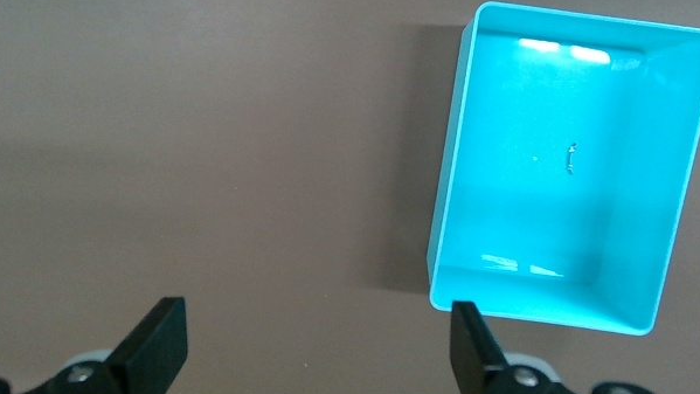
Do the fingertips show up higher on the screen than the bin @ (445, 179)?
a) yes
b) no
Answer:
b
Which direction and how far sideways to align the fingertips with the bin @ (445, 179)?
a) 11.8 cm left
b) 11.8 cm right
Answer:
b
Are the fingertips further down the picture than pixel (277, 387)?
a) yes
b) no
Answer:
b
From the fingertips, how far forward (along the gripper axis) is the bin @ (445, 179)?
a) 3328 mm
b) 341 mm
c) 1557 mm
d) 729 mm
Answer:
b
